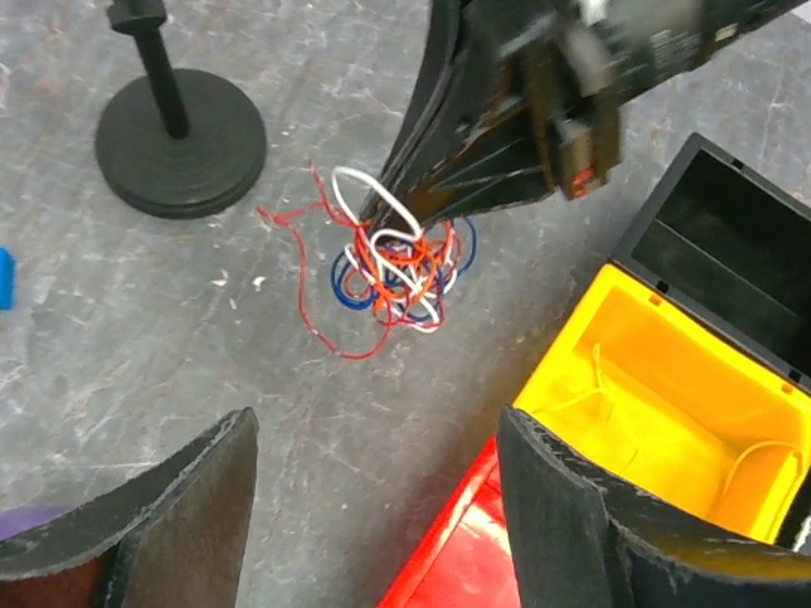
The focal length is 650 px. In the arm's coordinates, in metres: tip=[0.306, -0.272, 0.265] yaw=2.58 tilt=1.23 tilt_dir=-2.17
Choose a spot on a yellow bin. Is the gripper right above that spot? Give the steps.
Yellow bin: at (671, 410)
Spot straight below the gripper: (339, 523)
Error right in the image ≈ 0.220 m
Error up in the image ≈ 0.073 m
Image right, in the arm's axes = (cos(yaw), sin(yaw)) = (cos(2.58), sin(2.58)) = (-0.846, 0.533)
Image up, in the arm's axes = (-sin(yaw), cos(yaw)) = (-0.533, -0.846)
Move = error right · image right + error up · image up = 0.220 · (-0.846, 0.533) + 0.073 · (-0.533, -0.846) = (-0.225, 0.056) m
New position = tip + move = (0.306, -0.272) + (-0.225, 0.056) = (0.081, -0.216) m
Length of the move = √((-0.225)² + 0.056²) = 0.232 m
Lined up (within 0.02 m)? 0.232 ≥ 0.02, so no
